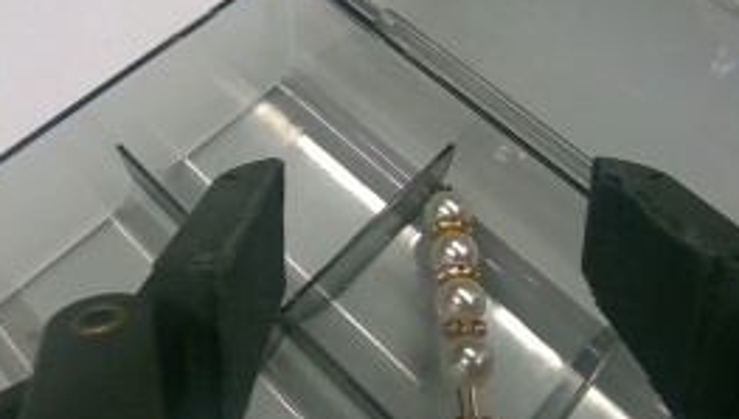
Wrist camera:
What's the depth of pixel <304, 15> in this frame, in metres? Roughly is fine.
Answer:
0.17
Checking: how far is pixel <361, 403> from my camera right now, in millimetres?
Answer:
151
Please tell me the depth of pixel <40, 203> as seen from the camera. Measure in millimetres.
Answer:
146
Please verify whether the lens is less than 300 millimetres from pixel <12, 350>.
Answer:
yes
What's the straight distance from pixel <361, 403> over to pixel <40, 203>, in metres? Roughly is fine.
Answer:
0.09
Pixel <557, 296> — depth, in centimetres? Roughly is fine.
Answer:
16
